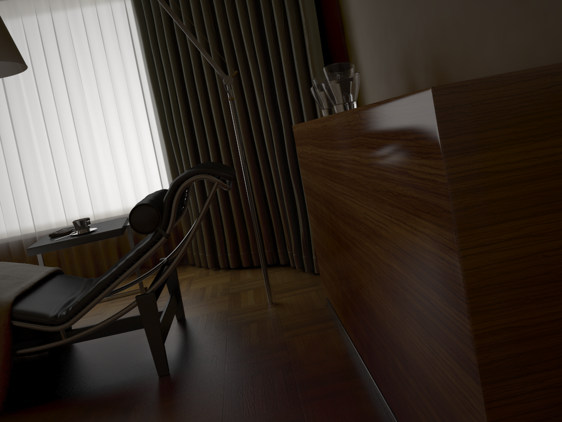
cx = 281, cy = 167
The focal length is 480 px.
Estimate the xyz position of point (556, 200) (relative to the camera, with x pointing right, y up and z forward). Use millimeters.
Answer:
(386, -46, 681)

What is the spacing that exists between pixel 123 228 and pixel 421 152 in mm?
2380

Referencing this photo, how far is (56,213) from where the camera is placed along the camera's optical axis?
12.1ft

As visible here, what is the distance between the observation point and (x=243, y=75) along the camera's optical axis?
10.1 ft

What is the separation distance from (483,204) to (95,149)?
345cm

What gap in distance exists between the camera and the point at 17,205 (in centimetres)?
363

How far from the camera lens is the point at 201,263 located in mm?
3541

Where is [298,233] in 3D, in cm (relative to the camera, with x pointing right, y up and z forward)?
(11, -41, 302)

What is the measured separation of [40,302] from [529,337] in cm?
197

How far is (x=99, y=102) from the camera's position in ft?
12.1

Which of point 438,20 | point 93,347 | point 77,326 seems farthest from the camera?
point 77,326

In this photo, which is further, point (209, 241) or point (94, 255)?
point (94, 255)

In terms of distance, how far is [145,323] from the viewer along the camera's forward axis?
6.38 feet

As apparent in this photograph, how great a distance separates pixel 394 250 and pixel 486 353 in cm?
32

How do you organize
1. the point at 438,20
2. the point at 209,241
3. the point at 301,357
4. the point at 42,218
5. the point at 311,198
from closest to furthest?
the point at 438,20
the point at 301,357
the point at 311,198
the point at 209,241
the point at 42,218

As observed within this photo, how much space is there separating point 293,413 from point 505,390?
1.00 m

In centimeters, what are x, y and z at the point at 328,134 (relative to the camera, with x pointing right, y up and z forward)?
(14, 10, 145)

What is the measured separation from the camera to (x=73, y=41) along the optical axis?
3.64 meters

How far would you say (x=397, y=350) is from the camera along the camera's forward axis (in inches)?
44.3

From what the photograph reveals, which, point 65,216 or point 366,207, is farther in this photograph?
point 65,216

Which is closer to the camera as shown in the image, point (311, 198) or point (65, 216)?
point (311, 198)

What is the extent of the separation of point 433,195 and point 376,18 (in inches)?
63.6

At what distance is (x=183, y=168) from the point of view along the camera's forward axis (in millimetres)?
3573
